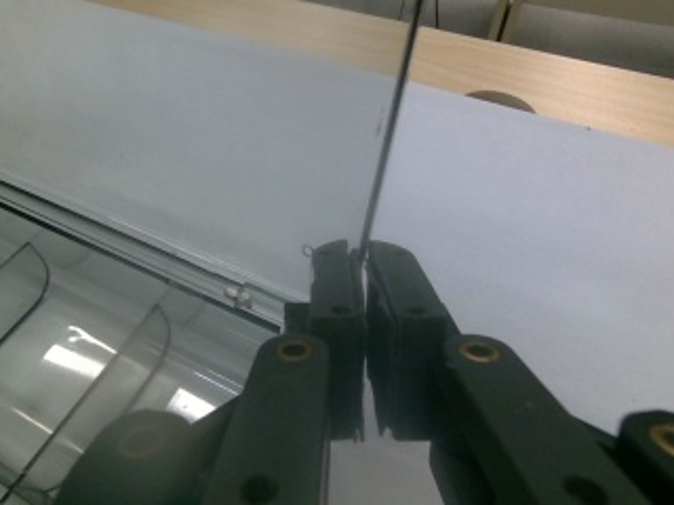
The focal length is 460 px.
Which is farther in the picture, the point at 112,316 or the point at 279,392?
the point at 112,316

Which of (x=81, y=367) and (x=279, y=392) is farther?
(x=81, y=367)

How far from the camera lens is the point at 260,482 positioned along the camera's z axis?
0.048 metres

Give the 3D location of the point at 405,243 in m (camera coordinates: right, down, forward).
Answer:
(0.028, -0.004, 0.192)

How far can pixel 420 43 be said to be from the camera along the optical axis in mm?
327

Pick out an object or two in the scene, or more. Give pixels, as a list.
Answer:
- lid (133, 137)

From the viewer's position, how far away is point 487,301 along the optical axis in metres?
0.175

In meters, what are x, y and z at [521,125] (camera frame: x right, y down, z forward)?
(0.094, -0.066, 0.239)

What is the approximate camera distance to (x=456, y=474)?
0.220ft

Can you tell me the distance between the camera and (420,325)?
7.4cm

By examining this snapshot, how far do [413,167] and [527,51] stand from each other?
0.172 m

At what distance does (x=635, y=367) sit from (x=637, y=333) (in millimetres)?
14

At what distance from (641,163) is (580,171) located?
31mm

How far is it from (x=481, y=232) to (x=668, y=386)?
3.26 inches

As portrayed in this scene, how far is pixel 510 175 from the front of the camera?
8.51 inches

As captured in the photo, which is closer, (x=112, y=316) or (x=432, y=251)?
(x=112, y=316)

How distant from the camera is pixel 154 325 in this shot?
0.163 metres

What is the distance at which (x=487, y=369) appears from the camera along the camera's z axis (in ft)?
0.217
